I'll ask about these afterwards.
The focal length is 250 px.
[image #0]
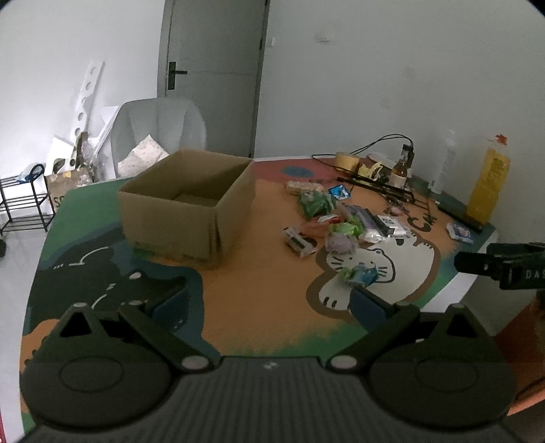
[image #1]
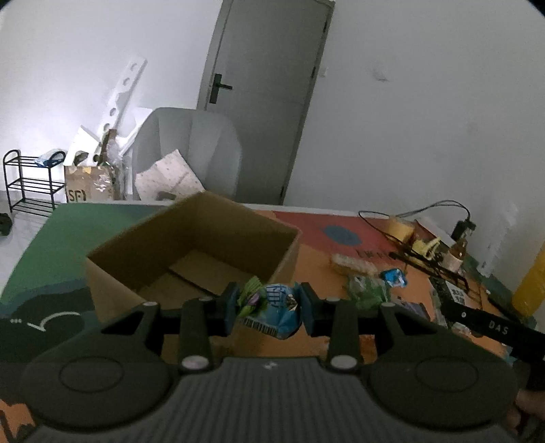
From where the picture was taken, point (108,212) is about 43.0 cm away.
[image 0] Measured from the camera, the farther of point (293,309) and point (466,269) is point (293,309).
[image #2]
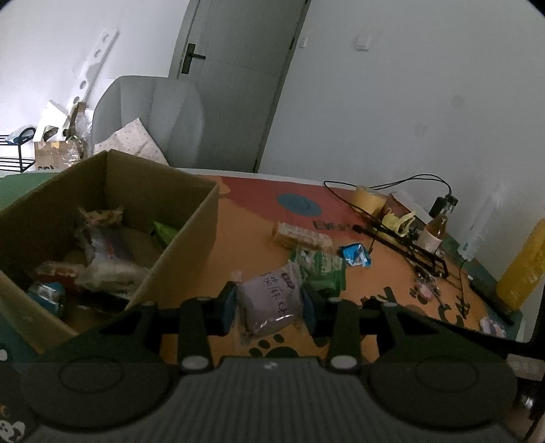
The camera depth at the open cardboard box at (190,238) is 19.7 cm.
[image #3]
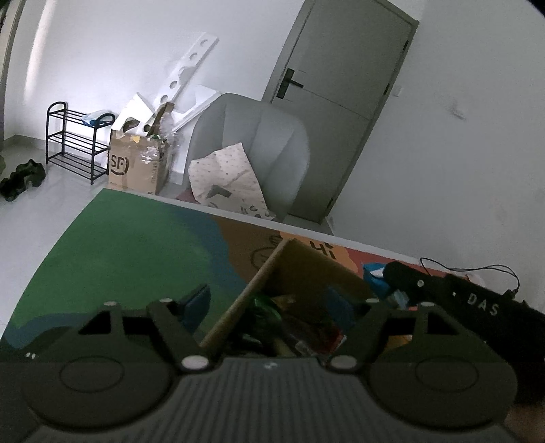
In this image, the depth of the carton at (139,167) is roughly 148.3 cm.
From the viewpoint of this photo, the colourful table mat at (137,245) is 31.6 cm away.
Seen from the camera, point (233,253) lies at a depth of 38.2 cm.
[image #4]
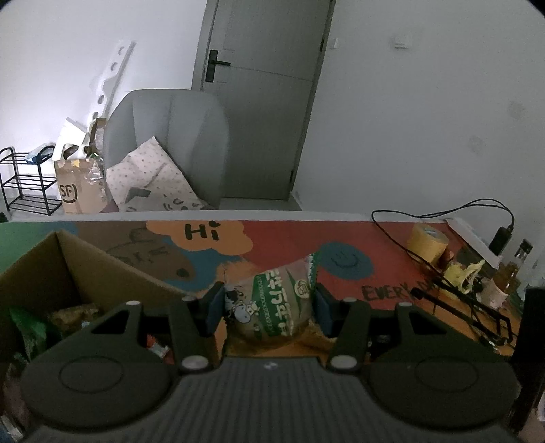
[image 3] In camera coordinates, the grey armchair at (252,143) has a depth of 98.7 cm.
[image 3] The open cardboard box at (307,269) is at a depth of 28.0 cm.
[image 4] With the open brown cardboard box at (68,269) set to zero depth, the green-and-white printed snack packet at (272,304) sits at -5.1 cm.
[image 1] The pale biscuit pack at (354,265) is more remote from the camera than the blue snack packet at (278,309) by 29.4 cm.
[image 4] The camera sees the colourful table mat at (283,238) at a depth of 39.6 cm.
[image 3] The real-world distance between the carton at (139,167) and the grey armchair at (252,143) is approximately 92.7 cm.
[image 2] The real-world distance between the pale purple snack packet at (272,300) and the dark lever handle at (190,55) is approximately 187.6 cm.
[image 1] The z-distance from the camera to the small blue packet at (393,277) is 42.2 cm.
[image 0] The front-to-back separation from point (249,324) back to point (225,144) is 188.3 cm.
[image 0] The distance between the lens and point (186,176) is 48.5 cm.
